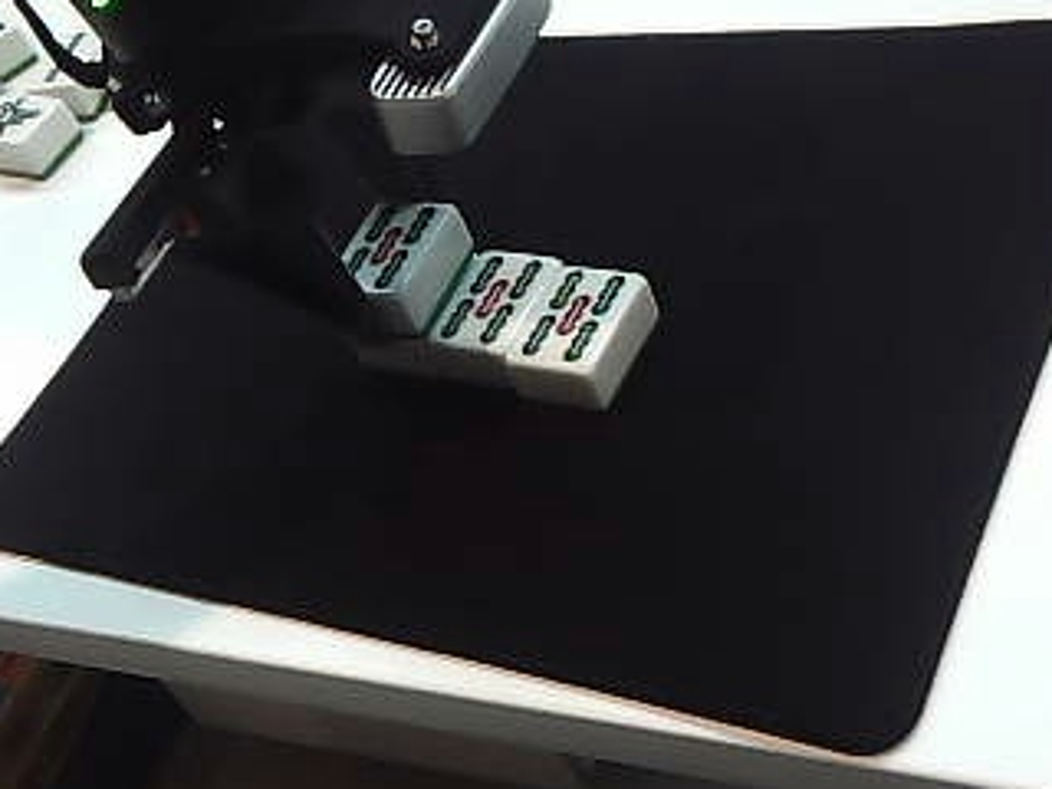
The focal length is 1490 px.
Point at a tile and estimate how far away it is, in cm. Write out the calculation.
Pixel: (402, 258)
Edges: (358, 233), (448, 286)
Apparent size = √((448 - 358)² + (286 - 233)²) = 104 px
Actual size ≈ 3.6 cm
Distance from the camera = focal length × actual size / apparent size = 1490 × 3.6 / 104 = 51.6 cm
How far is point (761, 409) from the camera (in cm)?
45.4
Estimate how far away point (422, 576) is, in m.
0.46
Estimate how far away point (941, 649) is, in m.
0.38
